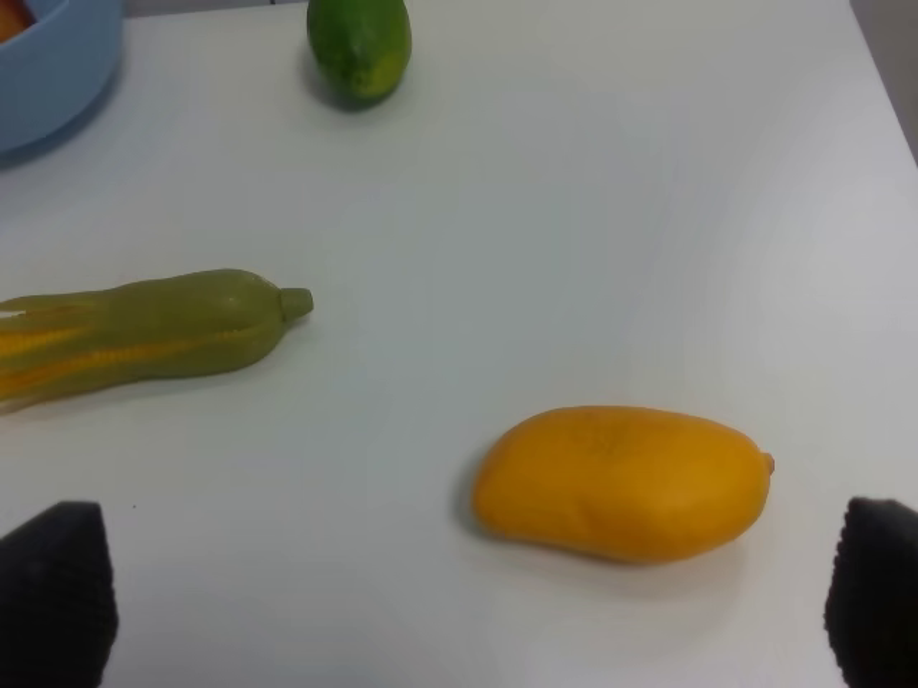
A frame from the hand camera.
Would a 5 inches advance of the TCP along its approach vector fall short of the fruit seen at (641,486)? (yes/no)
Yes.
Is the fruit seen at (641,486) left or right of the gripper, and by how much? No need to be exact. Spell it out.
Right by three inches.
